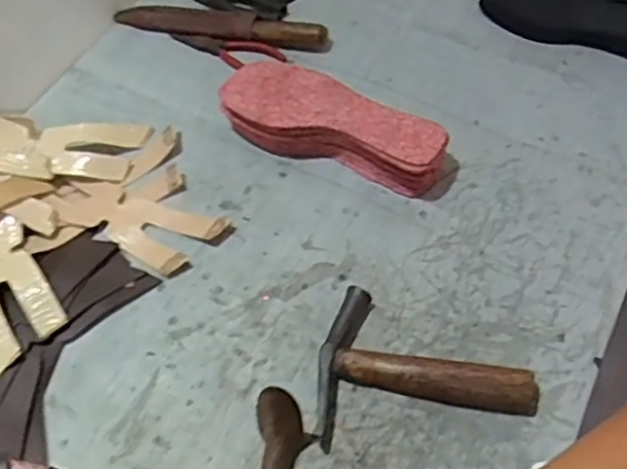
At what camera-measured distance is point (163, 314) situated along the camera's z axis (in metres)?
0.667

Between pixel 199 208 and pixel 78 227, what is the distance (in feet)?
0.403

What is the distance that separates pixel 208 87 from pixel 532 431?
0.530m

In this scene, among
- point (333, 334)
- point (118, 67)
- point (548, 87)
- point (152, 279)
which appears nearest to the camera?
point (333, 334)

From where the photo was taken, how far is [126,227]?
2.333 feet

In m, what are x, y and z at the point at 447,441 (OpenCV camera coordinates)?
(0.111, 0.170, 0.570)

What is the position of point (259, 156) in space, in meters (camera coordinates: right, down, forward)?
(-0.059, -0.088, 0.759)

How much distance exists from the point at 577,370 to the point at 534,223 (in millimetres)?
154

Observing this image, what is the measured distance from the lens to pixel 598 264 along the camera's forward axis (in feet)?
2.104

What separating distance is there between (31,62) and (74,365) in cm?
39.0

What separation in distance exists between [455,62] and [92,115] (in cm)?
43.4

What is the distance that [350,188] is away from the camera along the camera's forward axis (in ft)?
2.341

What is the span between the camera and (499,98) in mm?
765

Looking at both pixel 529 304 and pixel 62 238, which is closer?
pixel 529 304

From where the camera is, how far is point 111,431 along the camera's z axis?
0.610 meters

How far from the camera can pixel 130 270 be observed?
68.2cm

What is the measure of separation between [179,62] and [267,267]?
327 millimetres

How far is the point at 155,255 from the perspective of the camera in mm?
691

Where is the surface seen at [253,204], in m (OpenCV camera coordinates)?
(-0.062, -0.032, 0.724)

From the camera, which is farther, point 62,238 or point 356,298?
point 62,238

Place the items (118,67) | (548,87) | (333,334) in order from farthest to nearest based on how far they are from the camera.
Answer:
(118,67) → (548,87) → (333,334)

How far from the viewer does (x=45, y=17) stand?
0.818 m

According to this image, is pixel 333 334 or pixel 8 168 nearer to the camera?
pixel 333 334
